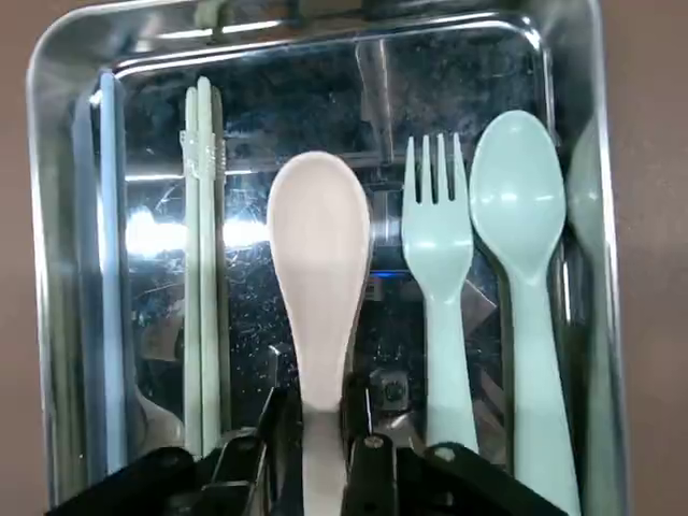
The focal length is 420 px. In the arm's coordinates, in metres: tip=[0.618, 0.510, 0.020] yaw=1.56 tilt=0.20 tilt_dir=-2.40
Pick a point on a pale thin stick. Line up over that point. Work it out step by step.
Pale thin stick: pixel (189, 139)
Going straight down, the gripper lands at: (322, 405)
Gap right in the picture ≈ -0.055 m
Gap up in the picture ≈ 0.105 m
Picture right, in the arm's axes = (cos(yaw), sin(yaw)) = (cos(1.56), sin(1.56)) = (0.011, 1.000)
Picture up, in the arm's axes = (-sin(yaw), cos(yaw)) = (-1.000, 0.011)
Move = gap right × picture right + gap up × picture up = -0.055 × (0.011, 1.000) + 0.105 × (-1.000, 0.011) = (-0.106, -0.054) m
Goal = tip + move = (0.618, 0.510) + (-0.106, -0.054) = (0.512, 0.456) m
Distance to move = √((-0.106)² + (-0.054)²) = 0.119 m
Lined up before the move (within 0.02 m)? 0.119 ≥ 0.02, so no
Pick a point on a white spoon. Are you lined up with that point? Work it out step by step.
White spoon: pixel (318, 215)
Going straight down, the gripper lands at: (322, 405)
Gap right in the picture ≈ 0.002 m
Gap up in the picture ≈ 0.070 m
Picture right, in the arm's axes = (cos(yaw), sin(yaw)) = (cos(1.56), sin(1.56)) = (0.011, 1.000)
Picture up, in the arm's axes = (-sin(yaw), cos(yaw)) = (-1.000, 0.011)
Move = gap right × picture right + gap up × picture up = 0.002 × (0.011, 1.000) + 0.070 × (-1.000, 0.011) = (-0.070, 0.003) m
Goal = tip + move = (0.618, 0.510) + (-0.070, 0.003) = (0.548, 0.513) m
Distance to move = √((-0.070)² + 0.003²) = 0.070 m
Lined up (within 0.02 m)? 0.070 ≥ 0.02, so no
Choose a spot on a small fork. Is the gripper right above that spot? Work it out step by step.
Small fork: pixel (435, 228)
Going straight down, the gripper lands at: (322, 405)
Gap right in the picture ≈ 0.042 m
Gap up in the picture ≈ 0.065 m
Picture right, in the arm's axes = (cos(yaw), sin(yaw)) = (cos(1.56), sin(1.56)) = (0.011, 1.000)
Picture up, in the arm's axes = (-sin(yaw), cos(yaw)) = (-1.000, 0.011)
Move = gap right × picture right + gap up × picture up = 0.042 × (0.011, 1.000) + 0.065 × (-1.000, 0.011) = (-0.065, 0.043) m
Goal = tip + move = (0.618, 0.510) + (-0.065, 0.043) = (0.553, 0.553) m
Distance to move = √((-0.065)² + 0.043²) = 0.078 m
Lined up (within 0.02 m)? 0.078 ≥ 0.02, so no
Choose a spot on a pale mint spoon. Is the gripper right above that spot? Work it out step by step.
Pale mint spoon: pixel (517, 182)
Going straight down, the gripper lands at: (322, 405)
Gap right in the picture ≈ 0.070 m
Gap up in the picture ≈ 0.081 m
Picture right, in the arm's axes = (cos(yaw), sin(yaw)) = (cos(1.56), sin(1.56)) = (0.011, 1.000)
Picture up, in the arm's axes = (-sin(yaw), cos(yaw)) = (-1.000, 0.011)
Move = gap right × picture right + gap up × picture up = 0.070 × (0.011, 1.000) + 0.081 × (-1.000, 0.011) = (-0.080, 0.071) m
Goal = tip + move = (0.618, 0.510) + (-0.080, 0.071) = (0.538, 0.581) m
Distance to move = √((-0.080)² + 0.071²) = 0.107 m
Lined up (within 0.02 m)? 0.107 ≥ 0.02, so no
